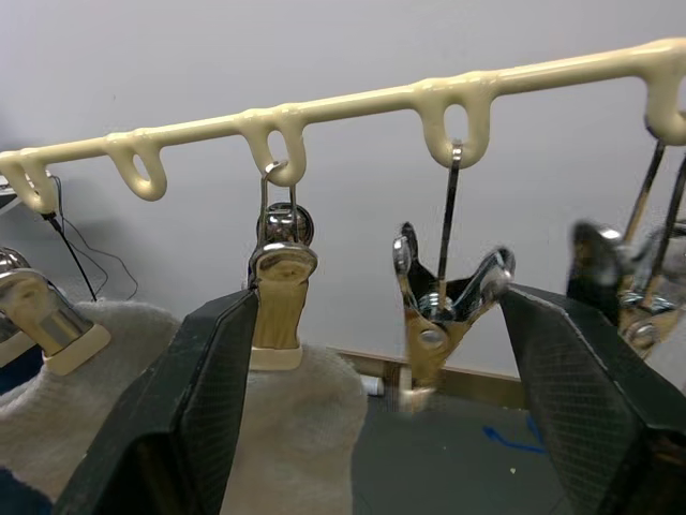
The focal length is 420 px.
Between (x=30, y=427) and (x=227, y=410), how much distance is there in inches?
3.07

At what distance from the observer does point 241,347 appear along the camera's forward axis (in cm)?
8.9

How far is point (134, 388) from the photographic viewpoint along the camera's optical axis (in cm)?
6.6

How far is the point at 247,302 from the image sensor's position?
0.316ft

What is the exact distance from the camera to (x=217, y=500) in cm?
7.0

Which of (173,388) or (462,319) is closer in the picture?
(173,388)

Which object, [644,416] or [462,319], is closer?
[644,416]

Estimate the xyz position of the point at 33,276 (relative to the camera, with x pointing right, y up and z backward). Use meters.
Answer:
(-0.087, -0.006, -0.116)

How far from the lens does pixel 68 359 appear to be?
0.118 meters

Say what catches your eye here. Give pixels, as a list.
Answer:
- pale-yellow clip hanger (354, 102)
- bare metal clip (442, 312)

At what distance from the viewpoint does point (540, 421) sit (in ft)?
0.271

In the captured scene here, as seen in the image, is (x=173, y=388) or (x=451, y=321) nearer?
(x=173, y=388)

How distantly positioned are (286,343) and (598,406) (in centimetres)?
8.7

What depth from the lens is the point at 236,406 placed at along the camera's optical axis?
84 millimetres

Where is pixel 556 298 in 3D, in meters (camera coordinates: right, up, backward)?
(0.044, -0.009, -0.086)

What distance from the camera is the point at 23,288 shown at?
4.51 inches

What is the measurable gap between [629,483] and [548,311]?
0.031 meters
